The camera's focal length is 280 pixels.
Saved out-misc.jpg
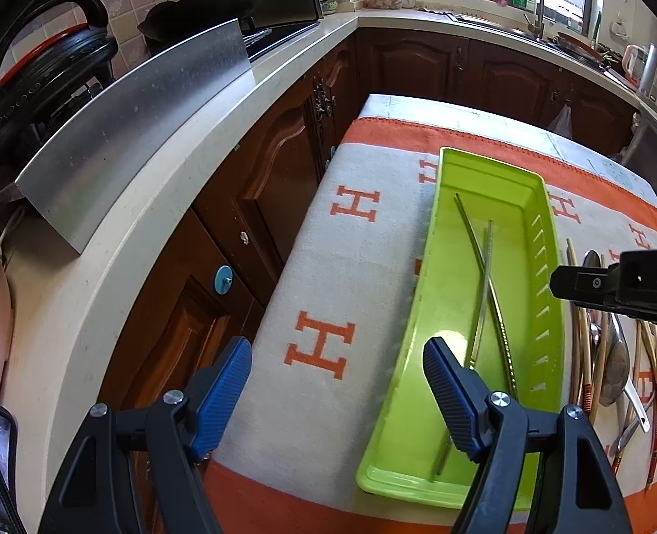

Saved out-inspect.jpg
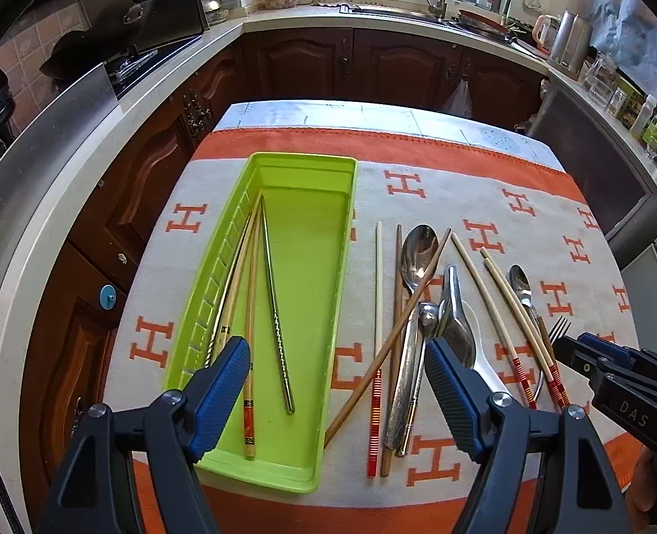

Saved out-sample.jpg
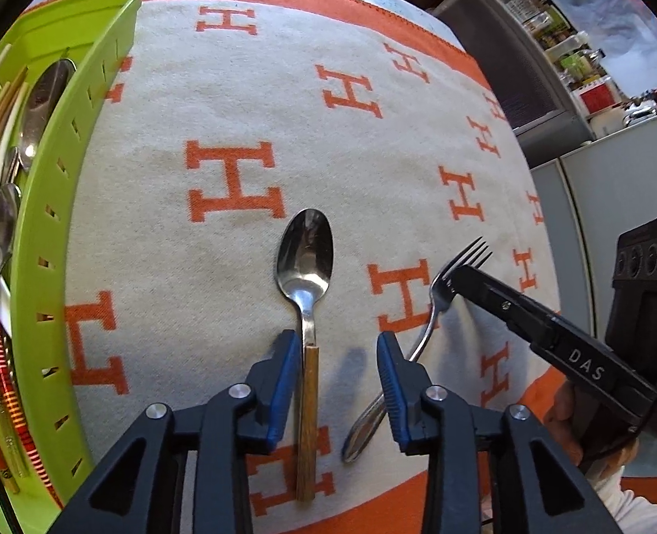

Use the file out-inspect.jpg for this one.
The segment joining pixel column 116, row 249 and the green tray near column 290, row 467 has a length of 15.0 in.
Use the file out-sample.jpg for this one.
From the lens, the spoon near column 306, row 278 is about 5.2 in away.
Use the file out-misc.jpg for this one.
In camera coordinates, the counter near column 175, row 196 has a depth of 8.1 in.
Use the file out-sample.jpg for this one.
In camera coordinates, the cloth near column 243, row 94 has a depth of 5.4 in.
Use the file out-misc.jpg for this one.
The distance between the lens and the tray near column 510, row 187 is 9.8 in.
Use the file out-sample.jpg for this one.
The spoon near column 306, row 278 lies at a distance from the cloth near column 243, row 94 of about 4.5 in.
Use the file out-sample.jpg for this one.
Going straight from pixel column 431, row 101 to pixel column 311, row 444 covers 11.1 in.
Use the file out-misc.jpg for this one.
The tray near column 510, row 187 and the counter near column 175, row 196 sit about 12.8 in from each other.
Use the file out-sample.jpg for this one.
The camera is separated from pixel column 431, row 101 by 8.6 in.
